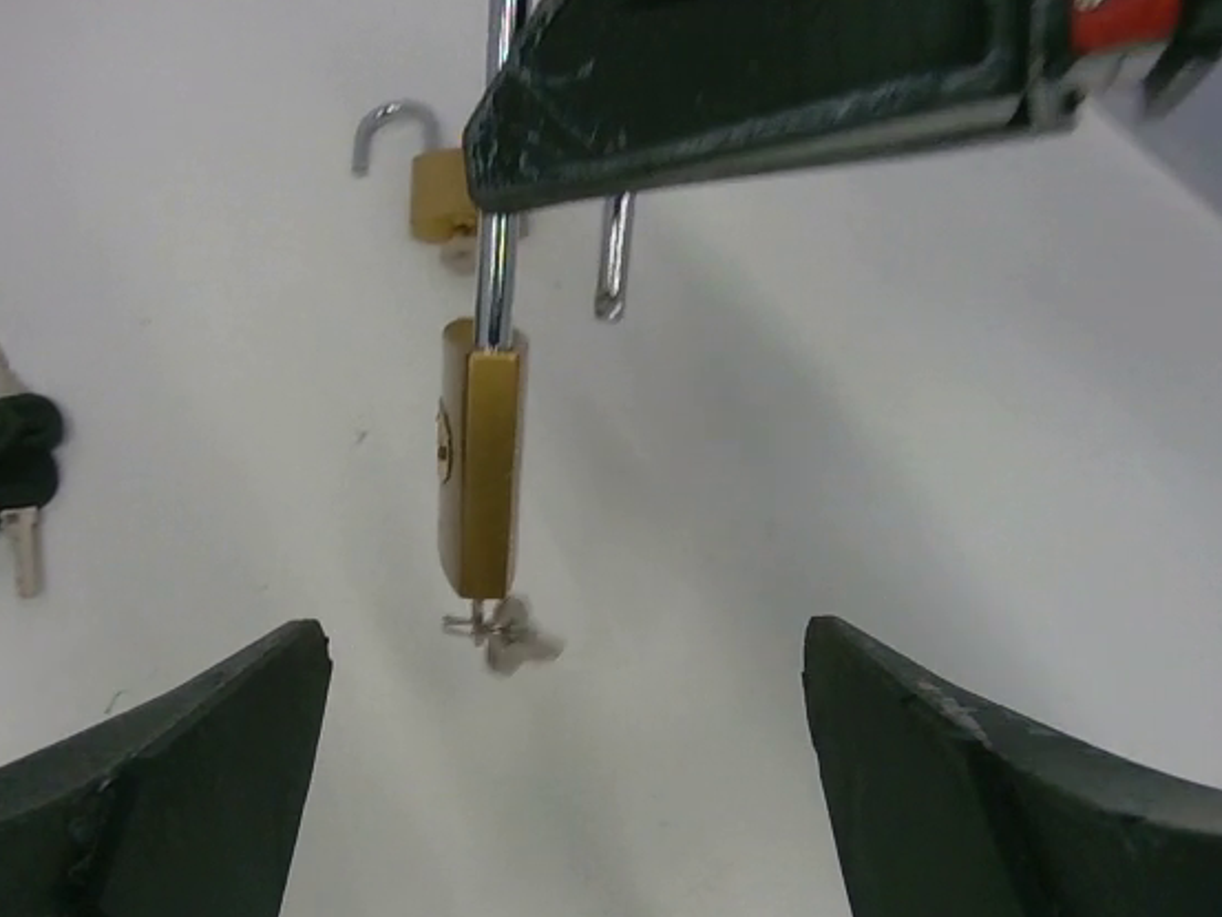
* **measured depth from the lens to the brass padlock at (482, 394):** 14.5cm
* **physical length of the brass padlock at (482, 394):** 4.5cm
